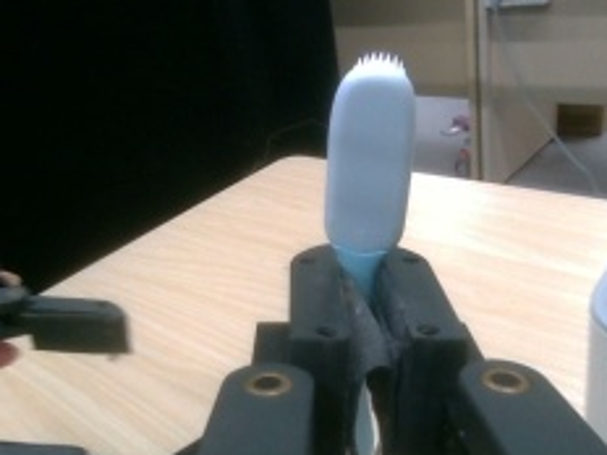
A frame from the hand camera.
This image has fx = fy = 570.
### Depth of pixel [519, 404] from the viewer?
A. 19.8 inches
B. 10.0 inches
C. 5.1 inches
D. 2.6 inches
D

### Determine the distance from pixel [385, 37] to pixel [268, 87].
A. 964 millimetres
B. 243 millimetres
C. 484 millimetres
C

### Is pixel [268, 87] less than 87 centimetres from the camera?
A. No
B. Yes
A

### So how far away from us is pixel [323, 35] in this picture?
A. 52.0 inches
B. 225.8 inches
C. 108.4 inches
A

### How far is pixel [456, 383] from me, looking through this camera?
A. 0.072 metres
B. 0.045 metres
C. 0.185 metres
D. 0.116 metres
A

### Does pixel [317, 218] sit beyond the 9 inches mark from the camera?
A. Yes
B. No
A

